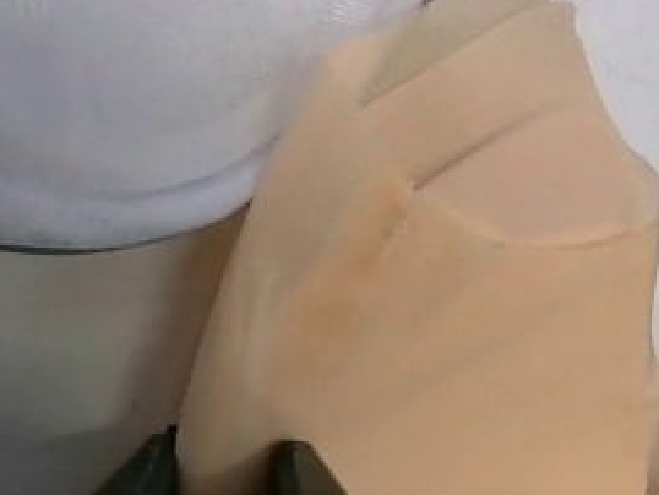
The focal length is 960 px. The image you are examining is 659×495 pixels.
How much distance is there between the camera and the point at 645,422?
8.13 inches

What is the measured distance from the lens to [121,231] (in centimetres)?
11.2

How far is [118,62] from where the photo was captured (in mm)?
133

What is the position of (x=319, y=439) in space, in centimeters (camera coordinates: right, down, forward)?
(-0.2, 3.1, 15.4)

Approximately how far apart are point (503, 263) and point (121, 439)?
0.234 ft

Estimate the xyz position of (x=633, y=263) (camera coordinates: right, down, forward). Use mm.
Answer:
(59, 3, 190)

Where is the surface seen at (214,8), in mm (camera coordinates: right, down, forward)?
(-17, -35, 143)

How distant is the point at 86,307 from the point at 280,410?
0.110 ft

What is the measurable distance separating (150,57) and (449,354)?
2.81 inches

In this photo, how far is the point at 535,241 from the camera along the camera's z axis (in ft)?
0.563

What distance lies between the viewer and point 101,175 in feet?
0.367

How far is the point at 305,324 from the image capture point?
147mm

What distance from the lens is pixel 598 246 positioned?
183 mm

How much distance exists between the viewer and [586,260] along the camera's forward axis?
0.595 feet

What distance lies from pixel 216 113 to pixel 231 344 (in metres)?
0.034

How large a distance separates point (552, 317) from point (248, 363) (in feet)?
0.211

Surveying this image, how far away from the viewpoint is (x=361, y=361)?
0.157 m

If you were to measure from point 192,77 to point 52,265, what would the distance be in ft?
0.111
